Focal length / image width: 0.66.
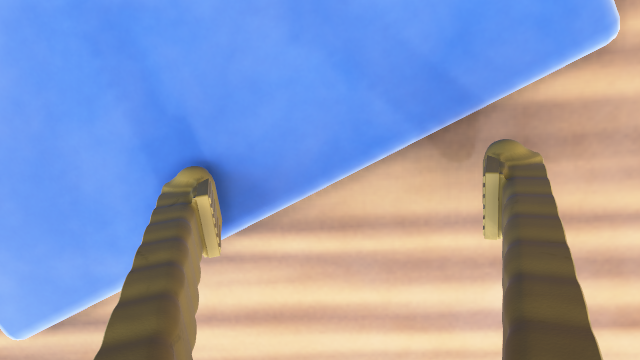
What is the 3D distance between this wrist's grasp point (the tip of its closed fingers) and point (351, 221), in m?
0.040

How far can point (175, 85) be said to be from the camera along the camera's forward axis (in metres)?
0.225

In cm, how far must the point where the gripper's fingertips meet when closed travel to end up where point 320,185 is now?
1.6

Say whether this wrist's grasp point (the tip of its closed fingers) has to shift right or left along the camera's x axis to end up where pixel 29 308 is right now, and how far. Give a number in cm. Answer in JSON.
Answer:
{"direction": "left", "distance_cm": 20.6}

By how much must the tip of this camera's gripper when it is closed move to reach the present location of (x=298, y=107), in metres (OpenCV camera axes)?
(-0.026, -0.043, -0.009)

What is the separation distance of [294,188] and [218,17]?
9.7 cm

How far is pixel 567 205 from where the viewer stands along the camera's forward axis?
0.253 metres

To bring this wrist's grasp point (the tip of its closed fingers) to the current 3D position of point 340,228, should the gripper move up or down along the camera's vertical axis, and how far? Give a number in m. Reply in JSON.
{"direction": "down", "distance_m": 0.026}

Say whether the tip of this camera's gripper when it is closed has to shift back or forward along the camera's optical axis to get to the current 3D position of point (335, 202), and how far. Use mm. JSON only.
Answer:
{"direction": "forward", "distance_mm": 30}

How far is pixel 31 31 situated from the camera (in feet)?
0.727

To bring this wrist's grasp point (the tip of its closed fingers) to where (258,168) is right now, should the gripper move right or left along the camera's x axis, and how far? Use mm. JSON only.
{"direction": "left", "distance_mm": 49}

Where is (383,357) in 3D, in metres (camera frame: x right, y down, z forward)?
(0.045, 0.125, 0.299)

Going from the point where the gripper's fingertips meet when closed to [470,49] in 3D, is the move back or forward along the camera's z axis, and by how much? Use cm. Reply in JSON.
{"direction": "back", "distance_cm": 2.4}

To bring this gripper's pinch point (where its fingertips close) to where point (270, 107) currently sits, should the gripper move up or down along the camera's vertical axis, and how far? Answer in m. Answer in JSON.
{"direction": "up", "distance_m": 0.043}

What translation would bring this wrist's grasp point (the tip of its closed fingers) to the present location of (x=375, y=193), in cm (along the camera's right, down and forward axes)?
(1.9, 0.4, 2.6)

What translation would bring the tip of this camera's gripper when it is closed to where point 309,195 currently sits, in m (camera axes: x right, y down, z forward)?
(-0.021, 0.005, 0.030)

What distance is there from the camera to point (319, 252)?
276mm

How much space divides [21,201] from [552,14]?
30.8cm

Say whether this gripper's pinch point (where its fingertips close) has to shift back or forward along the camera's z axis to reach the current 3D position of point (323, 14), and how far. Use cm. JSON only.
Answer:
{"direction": "back", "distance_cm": 2.4}
